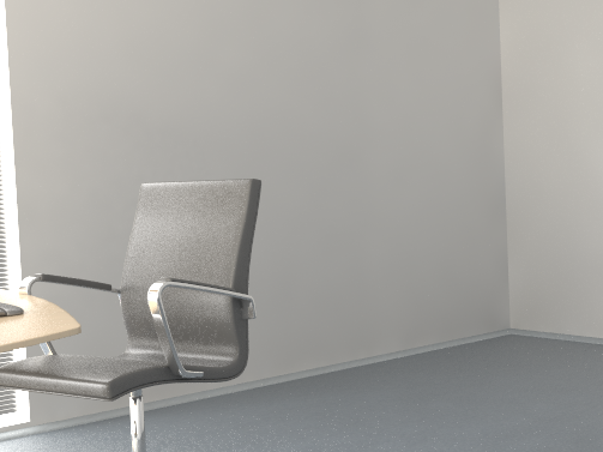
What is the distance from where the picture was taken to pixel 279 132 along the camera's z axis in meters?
5.42

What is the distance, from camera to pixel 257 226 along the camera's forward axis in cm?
534

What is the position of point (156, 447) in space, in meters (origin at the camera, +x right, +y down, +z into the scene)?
(-0.57, 0.87, 4.25)

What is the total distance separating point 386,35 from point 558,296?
1.85 metres

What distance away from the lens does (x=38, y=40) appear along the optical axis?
463 cm

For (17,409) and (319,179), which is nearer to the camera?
(17,409)

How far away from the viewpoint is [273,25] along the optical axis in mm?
5382

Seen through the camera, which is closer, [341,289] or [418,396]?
[418,396]

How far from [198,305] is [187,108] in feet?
6.46

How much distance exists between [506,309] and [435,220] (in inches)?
33.1

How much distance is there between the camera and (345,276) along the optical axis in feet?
18.7

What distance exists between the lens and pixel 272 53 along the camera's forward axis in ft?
17.7

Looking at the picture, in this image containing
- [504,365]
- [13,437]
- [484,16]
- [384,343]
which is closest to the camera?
[13,437]

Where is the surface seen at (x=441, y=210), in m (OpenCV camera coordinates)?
(0.82, -0.09, 6.14)

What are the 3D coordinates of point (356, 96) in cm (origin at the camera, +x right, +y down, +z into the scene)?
(30, -70, 573)

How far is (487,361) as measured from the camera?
5.64m

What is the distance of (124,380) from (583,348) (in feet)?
11.9

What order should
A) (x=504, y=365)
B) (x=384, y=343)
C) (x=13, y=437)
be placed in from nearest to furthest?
(x=13, y=437), (x=504, y=365), (x=384, y=343)

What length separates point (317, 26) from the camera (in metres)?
5.55

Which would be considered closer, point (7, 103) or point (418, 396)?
point (7, 103)

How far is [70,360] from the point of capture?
10.3ft

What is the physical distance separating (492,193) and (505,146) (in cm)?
31

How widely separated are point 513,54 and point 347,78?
1266mm
